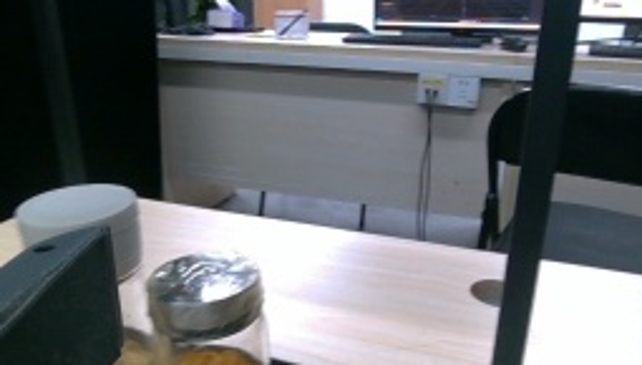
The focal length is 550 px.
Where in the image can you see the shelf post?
(529, 222)

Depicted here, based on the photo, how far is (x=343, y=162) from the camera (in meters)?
1.87

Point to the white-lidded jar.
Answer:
(79, 210)

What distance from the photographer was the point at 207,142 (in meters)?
2.03

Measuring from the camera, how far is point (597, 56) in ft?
5.17

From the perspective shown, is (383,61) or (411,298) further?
(383,61)

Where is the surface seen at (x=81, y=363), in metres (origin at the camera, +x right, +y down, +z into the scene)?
(-0.036, 0.027, 0.081)

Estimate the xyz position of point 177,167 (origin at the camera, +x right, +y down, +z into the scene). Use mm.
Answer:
(-546, -55, 2113)

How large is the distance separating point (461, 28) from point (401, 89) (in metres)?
0.42

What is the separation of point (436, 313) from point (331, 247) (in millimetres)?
173

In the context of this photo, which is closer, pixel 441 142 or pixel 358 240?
pixel 358 240

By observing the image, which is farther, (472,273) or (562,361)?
(472,273)

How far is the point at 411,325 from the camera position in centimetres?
48.9

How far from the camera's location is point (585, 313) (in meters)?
0.51

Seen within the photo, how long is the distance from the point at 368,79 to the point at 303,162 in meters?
0.38

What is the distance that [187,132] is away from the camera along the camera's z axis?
204.4 cm

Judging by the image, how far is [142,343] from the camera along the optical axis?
322 millimetres

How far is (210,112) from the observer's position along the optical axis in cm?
198.5

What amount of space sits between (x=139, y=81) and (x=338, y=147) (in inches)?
25.98
